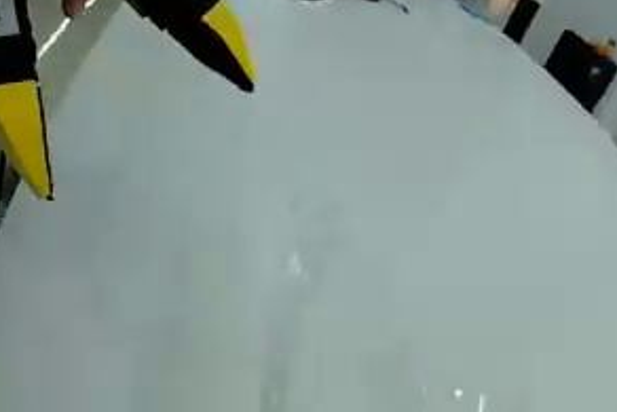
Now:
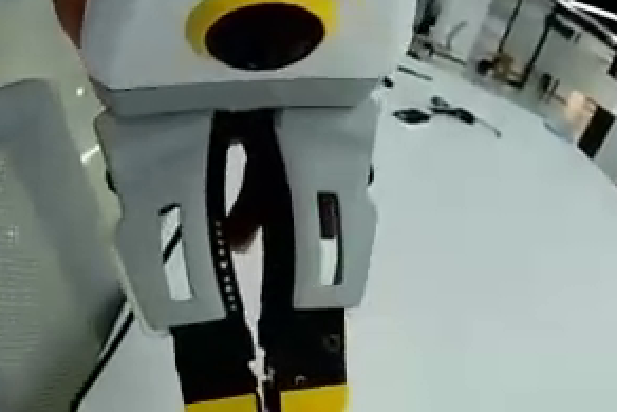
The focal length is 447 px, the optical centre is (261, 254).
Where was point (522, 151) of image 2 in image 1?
[434, 27]
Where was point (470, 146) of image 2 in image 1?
[379, 24]
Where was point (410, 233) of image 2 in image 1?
[305, 91]
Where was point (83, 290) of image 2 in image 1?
out of view
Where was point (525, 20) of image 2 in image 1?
out of view
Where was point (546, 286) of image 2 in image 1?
[454, 137]
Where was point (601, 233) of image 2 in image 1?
[518, 99]
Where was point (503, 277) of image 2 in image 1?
[406, 128]
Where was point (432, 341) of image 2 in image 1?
[327, 179]
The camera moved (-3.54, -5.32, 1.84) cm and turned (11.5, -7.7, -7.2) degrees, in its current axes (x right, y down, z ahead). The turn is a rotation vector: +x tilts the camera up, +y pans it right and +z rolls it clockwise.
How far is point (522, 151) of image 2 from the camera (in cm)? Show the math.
Match in image 1: (434, 27)
Lens distortion: too large to triangulate
Estimated depth ≈ 98.2 cm
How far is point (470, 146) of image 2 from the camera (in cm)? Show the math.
Match in image 1: (379, 24)
Lens distortion: too large to triangulate
Estimated depth ≈ 82.7 cm
